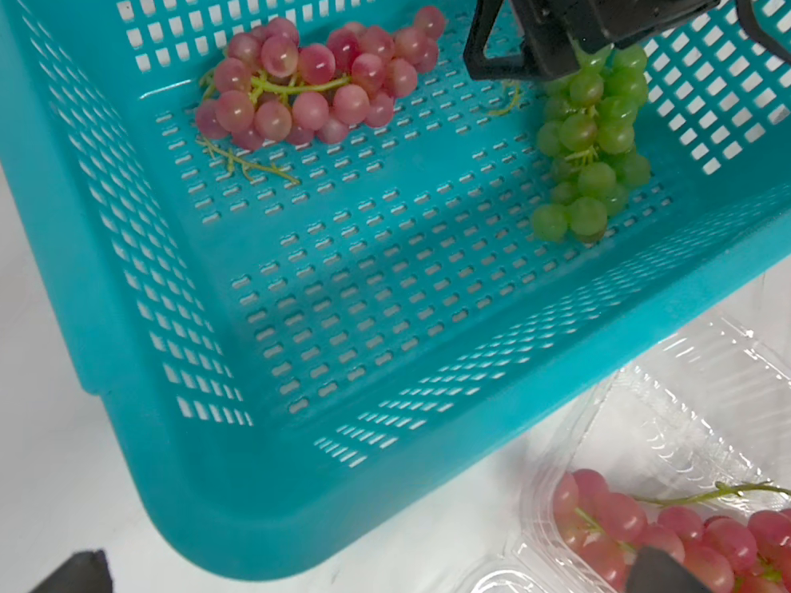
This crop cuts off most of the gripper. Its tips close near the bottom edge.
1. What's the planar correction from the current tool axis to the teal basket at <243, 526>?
0.032 metres left, 0.022 metres down
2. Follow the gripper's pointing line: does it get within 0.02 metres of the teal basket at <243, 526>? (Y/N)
N
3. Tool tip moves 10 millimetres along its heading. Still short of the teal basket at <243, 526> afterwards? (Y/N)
Y
